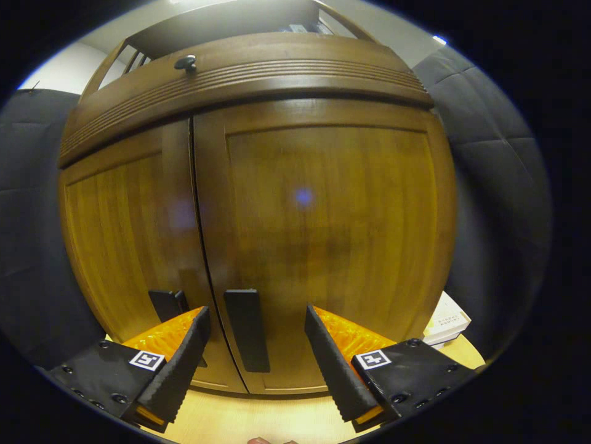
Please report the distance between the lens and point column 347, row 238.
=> 17.8 centimeters.
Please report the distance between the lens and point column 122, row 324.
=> 18.7 centimeters.
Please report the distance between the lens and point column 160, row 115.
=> 14.1 centimeters.
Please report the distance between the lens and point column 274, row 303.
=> 18.7 centimeters.
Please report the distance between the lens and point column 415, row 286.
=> 19.1 centimeters.
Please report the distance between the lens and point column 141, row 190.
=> 15.7 centimeters.
